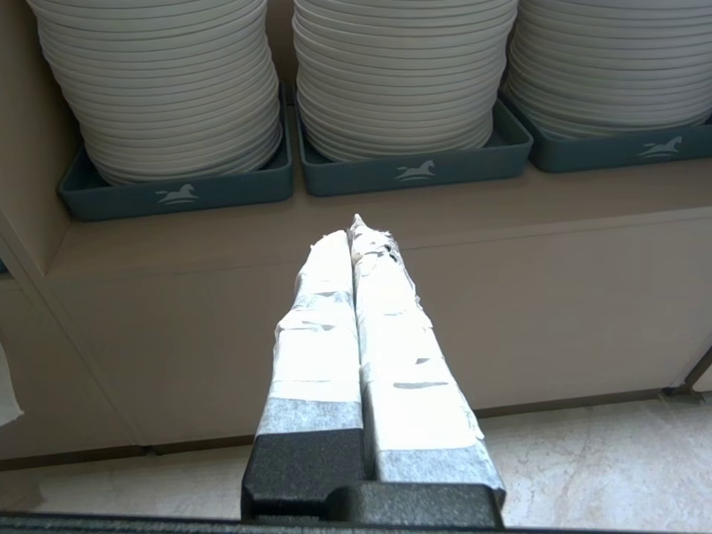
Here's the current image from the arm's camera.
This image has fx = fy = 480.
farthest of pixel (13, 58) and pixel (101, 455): Pixel (101, 455).
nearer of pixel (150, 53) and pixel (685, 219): Pixel (150, 53).
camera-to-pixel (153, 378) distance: 58.0 cm.
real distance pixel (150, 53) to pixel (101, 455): 60.8 cm.
